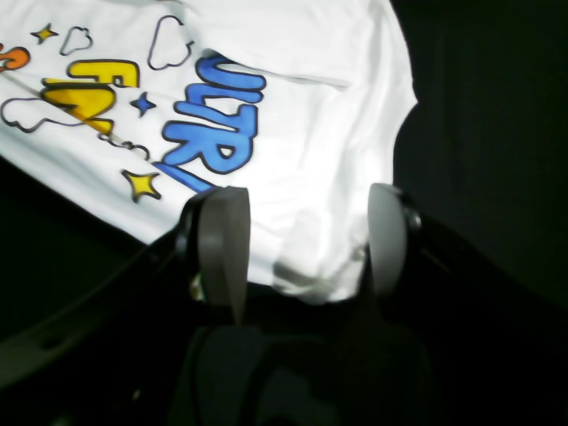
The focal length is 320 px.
The t-shirt at (304,177) is how far from the camera? Reply in plain English.
=> The camera is separated from the t-shirt at (304,177) by 0.27 metres.
The point at (267,231) closer than the point at (228,35)? Write 1 for yes and 0 for no.
=> 1
Depth to the point at (226,100), please. Reply in plain English.
=> Looking through the camera, the point at (226,100) is about 0.30 metres away.
Which one is deeper in the image, the point at (412,63) or the point at (289,162)? Reply in plain English.
=> When the point at (289,162) and the point at (412,63) are compared by camera distance, the farther is the point at (412,63).
Camera-to-point at (81,42) range? Reply in plain English.
=> The point at (81,42) has a depth from the camera of 0.34 metres.
